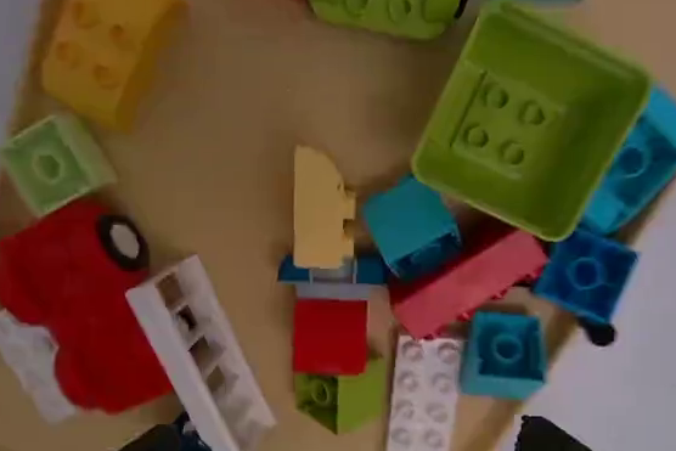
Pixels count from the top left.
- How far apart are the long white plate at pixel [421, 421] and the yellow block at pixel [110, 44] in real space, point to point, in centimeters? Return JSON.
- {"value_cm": 21.9}
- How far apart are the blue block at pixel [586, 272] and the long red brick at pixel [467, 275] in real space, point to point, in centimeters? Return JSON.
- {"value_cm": 5.1}
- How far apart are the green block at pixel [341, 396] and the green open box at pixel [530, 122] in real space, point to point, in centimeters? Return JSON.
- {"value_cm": 14.2}
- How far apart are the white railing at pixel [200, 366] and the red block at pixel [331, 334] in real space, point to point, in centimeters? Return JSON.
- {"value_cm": 6.0}
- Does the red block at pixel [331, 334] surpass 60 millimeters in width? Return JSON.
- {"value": false}
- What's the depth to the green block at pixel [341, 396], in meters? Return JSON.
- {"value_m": 0.219}
